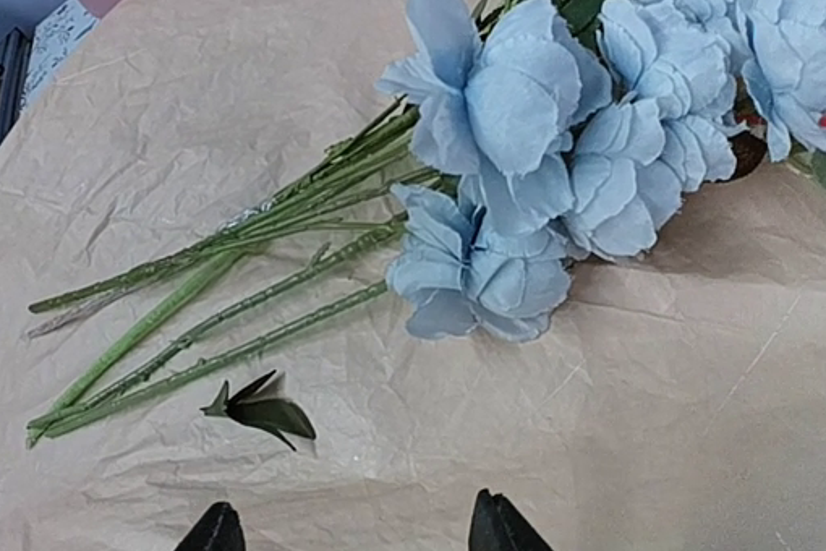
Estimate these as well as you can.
Is the paper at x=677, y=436 rightward of where the gripper currently is? Yes or no? Yes.
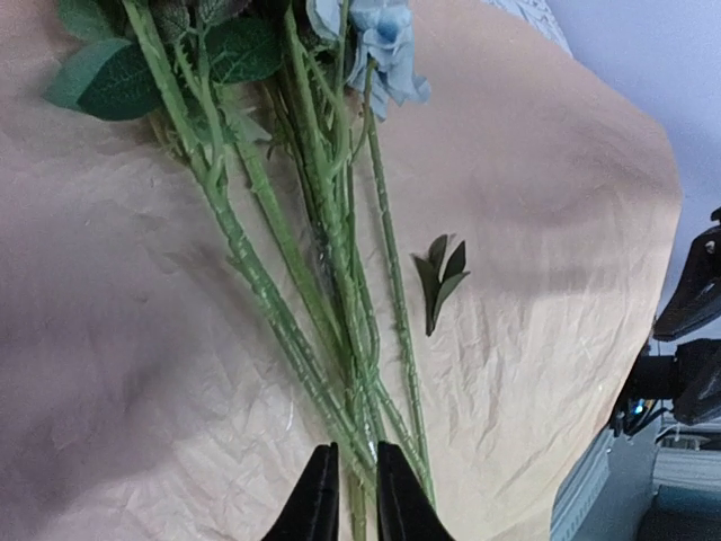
Is the paper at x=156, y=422 rightward of where the gripper currently is? Yes or no? No.
